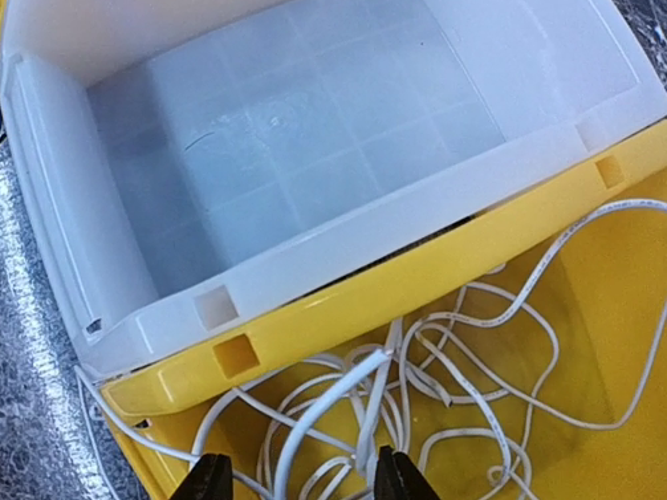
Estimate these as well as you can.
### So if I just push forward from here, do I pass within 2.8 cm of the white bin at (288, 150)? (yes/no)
No.

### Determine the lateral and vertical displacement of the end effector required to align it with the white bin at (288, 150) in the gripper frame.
Left by 0.6 cm, up by 4.7 cm.

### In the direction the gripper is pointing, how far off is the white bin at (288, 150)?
~10.0 cm.

